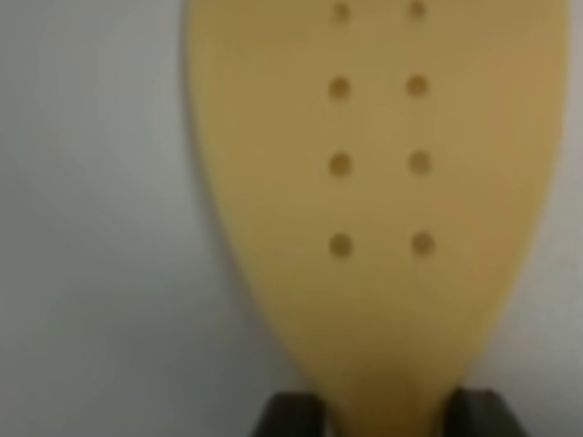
**Question:** Could you estimate how far the perforated blade at (379,156) is from the camera?
**Answer:** about 11.9 centimetres

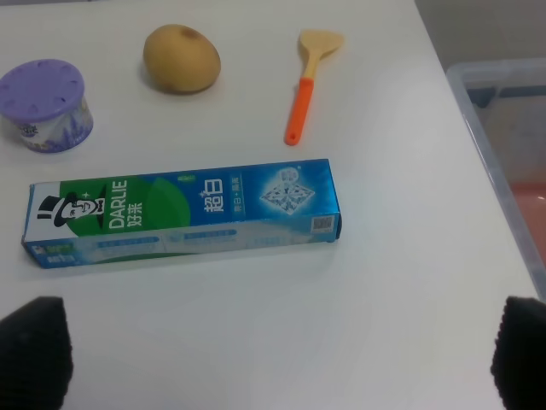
**Question:** Could you estimate how far the spot at pixel (445,304) is from the camera?
**Answer:** about 39.9 centimetres

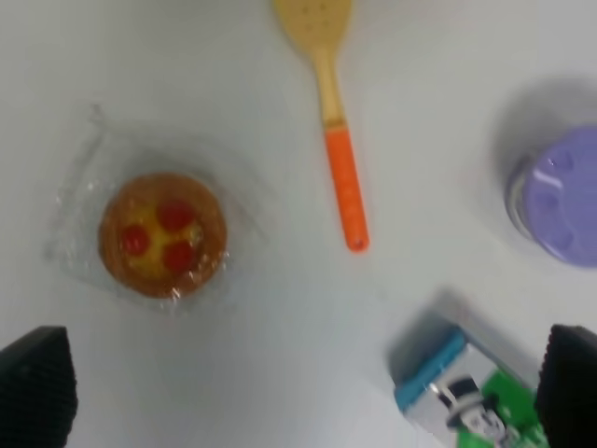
**Question:** Could you estimate how far the spatula at (333,122) is from the camera?
**Answer:** about 31.5 centimetres

